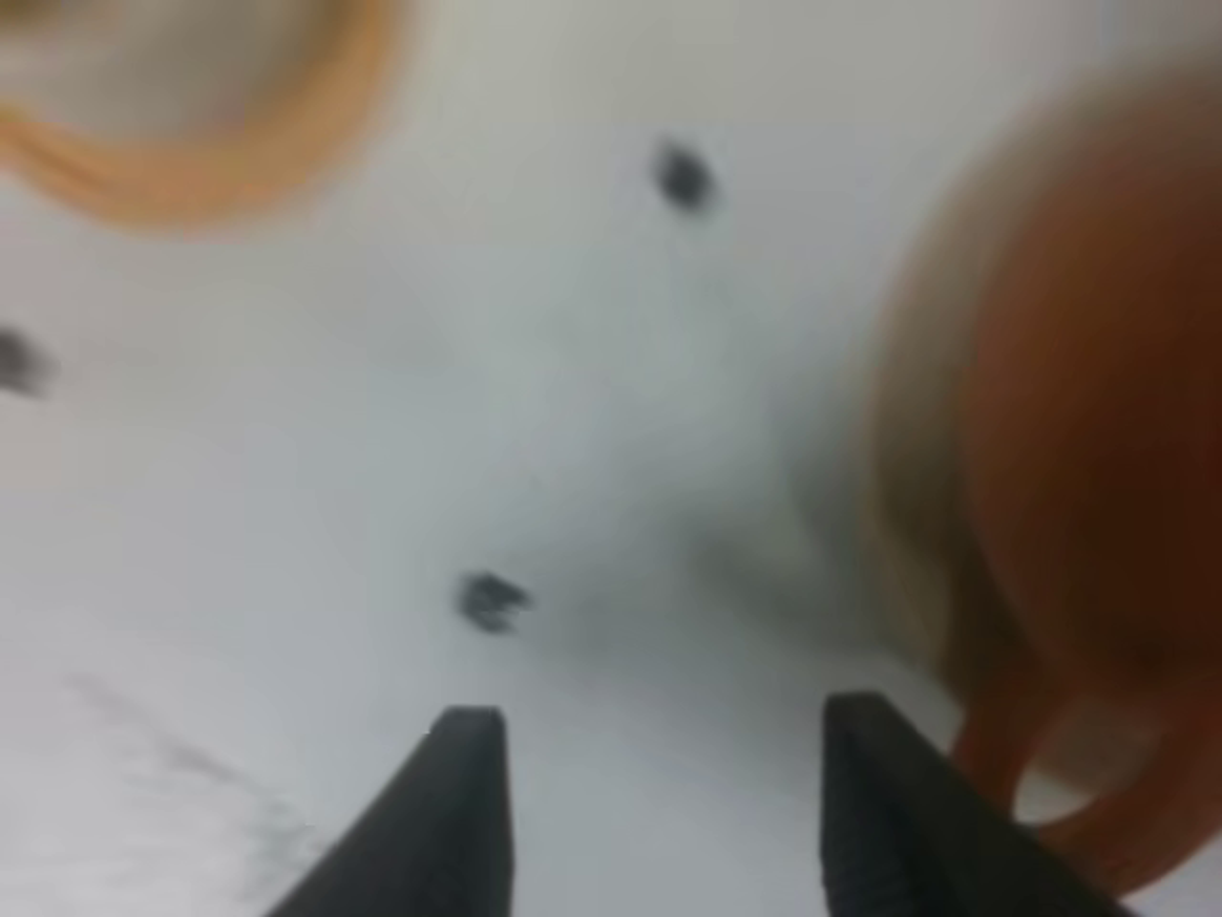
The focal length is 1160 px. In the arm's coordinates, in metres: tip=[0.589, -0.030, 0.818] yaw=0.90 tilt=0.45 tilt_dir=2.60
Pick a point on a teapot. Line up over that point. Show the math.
Teapot: pixel (1089, 440)
Where the gripper would land: (640, 672)
Offset right in the picture ≈ 0.065 m
Offset up in the picture ≈ 0.037 m
Picture right, in the arm's axes = (cos(yaw), sin(yaw)) = (cos(0.90), sin(0.90)) = (0.622, 0.783)
Picture up, in the arm's axes = (-sin(yaw), cos(yaw)) = (-0.783, 0.622)
Move = offset right × picture right + offset up × picture up = 0.065 × (0.622, 0.783) + 0.037 × (-0.783, 0.622) = (0.011, 0.074) m
New position = tip + move = (0.589, -0.030) + (0.011, 0.074) = (0.600, 0.044) m
Length of the move = √(0.011² + 0.074²) = 0.075 m
Already lined up (within 0.02 m)? 0.075 ≥ 0.02, so no
